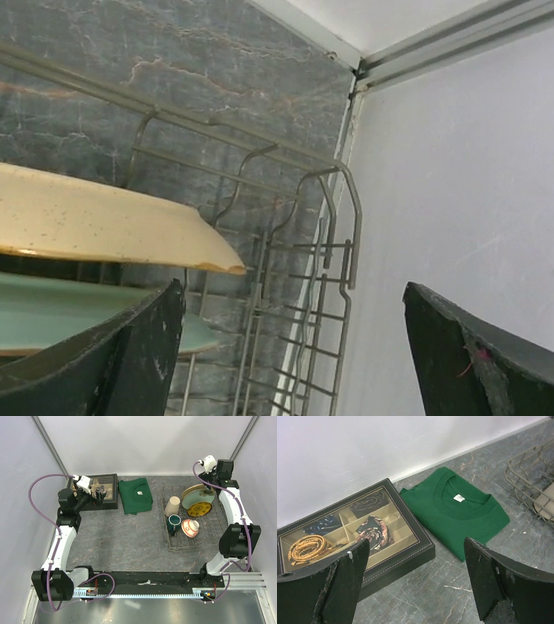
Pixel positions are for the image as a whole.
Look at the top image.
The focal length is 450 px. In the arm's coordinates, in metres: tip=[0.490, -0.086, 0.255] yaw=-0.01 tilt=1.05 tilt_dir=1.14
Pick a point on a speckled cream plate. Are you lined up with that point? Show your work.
Speckled cream plate: at (62, 228)
Where the gripper would land, going straight down: (115, 275)
Offset right in the image ~ -0.064 m
Offset up in the image ~ 0.023 m
Image right, in the arm's axes = (cos(yaw), sin(yaw)) = (cos(-0.01), sin(-0.01)) = (1.000, -0.010)
Image up, in the arm's axes = (-sin(yaw), cos(yaw)) = (0.010, 1.000)
Move = offset right * image right + offset up * image up = -0.064 * (1.000, -0.010) + 0.023 * (0.010, 1.000) = (-0.064, 0.024) m
New position = tip + move = (0.490, -0.086) + (-0.064, 0.024) = (0.426, -0.062) m
Distance to move = sqrt((-0.064)**2 + 0.024**2) = 0.068 m
Lined up (within 0.02 m)? 0.068 >= 0.02, so no
